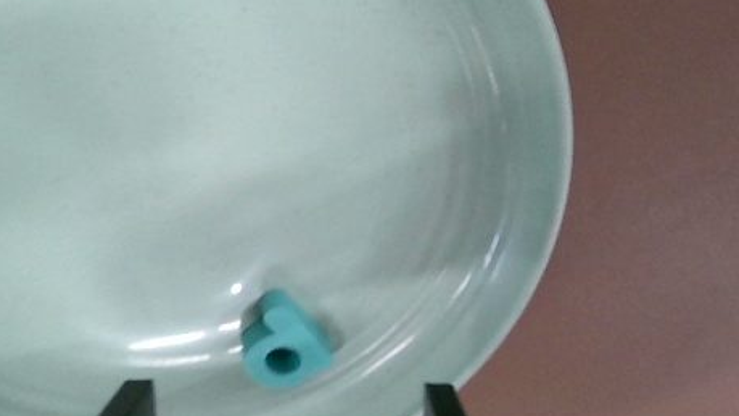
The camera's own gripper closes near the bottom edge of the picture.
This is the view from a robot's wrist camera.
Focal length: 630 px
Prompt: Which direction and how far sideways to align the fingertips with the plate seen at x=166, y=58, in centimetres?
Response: Roughly 2.7 centimetres to the left.

